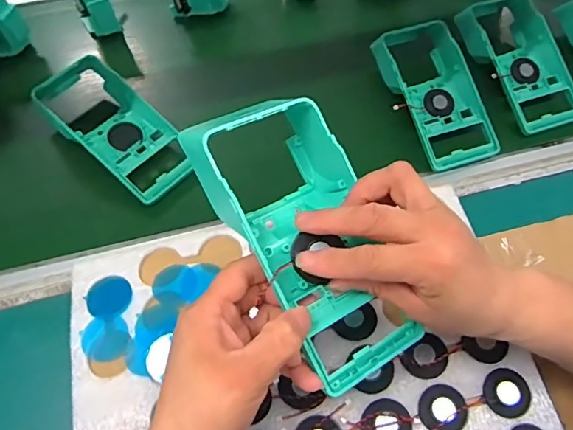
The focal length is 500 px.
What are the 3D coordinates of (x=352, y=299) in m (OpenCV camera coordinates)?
(0.041, 0.053, 0.306)

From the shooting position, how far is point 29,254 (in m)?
0.533

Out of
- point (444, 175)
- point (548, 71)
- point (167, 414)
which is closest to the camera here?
point (167, 414)

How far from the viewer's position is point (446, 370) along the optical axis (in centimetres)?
34.8

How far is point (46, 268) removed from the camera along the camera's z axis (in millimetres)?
509

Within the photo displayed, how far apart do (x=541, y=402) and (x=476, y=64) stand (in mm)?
432

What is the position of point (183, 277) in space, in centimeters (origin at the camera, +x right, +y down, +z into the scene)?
(-8.1, 5.0, 40.2)

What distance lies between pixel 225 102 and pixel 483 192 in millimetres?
374

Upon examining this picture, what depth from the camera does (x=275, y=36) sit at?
0.723 m

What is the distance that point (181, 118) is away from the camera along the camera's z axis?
2.223 ft

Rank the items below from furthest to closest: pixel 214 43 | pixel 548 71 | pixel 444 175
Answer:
1. pixel 214 43
2. pixel 548 71
3. pixel 444 175

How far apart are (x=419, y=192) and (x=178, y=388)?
0.554ft

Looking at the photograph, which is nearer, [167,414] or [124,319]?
[167,414]

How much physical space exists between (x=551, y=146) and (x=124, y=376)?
498mm

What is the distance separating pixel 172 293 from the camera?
1.298 ft

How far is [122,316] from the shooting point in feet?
1.282

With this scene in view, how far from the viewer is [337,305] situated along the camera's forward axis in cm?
30.2

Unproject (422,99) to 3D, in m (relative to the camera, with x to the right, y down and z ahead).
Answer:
(0.156, -0.131, 0.561)

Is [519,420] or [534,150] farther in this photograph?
[534,150]

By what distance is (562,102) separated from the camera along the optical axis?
1.881ft

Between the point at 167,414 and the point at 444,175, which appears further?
the point at 444,175

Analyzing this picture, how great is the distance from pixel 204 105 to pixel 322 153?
1.299 ft

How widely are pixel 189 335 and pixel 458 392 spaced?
0.200 metres
